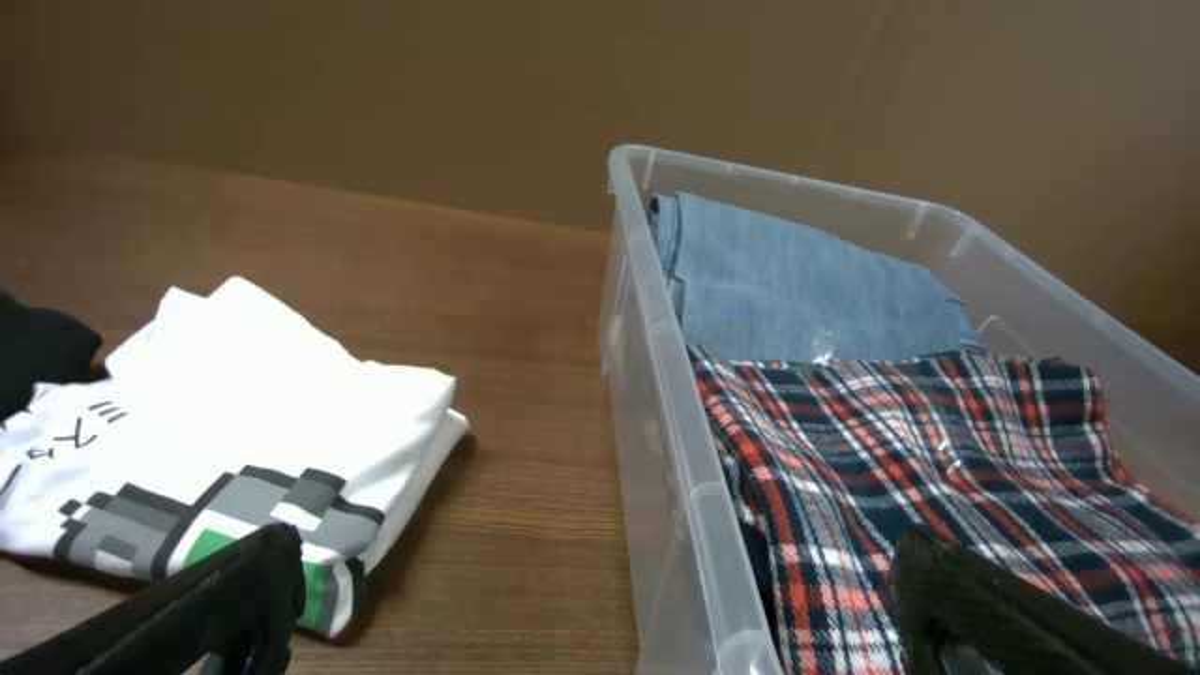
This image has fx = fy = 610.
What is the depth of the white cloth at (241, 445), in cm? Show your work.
Actual size ~ 18.0 cm
Edge pixels: (36, 392), (423, 492)
Apparent size = sqrt((423 - 36)**2 + (492 - 392)**2) = 400 px
Distance from the camera = focal length * actual size / apparent size = 610 * 18.0 / 400 = 27.4 cm
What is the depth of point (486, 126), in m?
0.561
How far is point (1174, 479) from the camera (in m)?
0.282
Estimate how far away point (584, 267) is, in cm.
55.4
